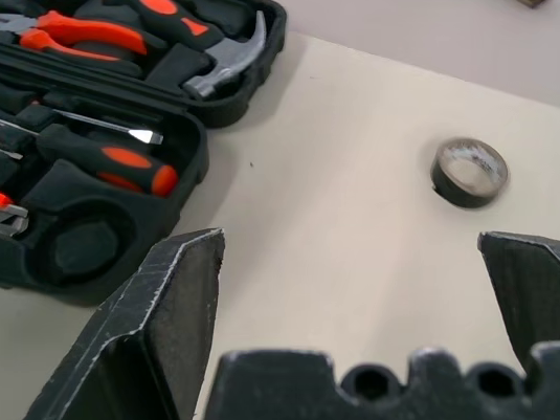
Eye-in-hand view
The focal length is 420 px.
Q: the tape roll seen at (469, 172), width
Report lengths in inches. Return JSON.
A: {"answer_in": 2}
Q: Compare the depth of the tool case seen at (92, 224) and the tape roll seen at (469, 172). Which is farther? Return JSON.
A: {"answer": "tape roll"}
Q: How far is it from the screwdriver seen at (122, 167) over to the tape roll seen at (469, 172) in inches? Return JSON.
A: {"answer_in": 9}
